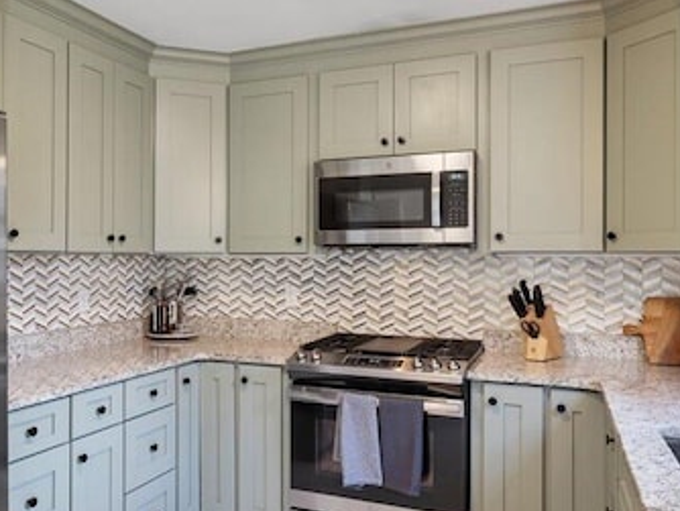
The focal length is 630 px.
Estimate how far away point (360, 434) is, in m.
2.605
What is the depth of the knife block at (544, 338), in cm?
277.1
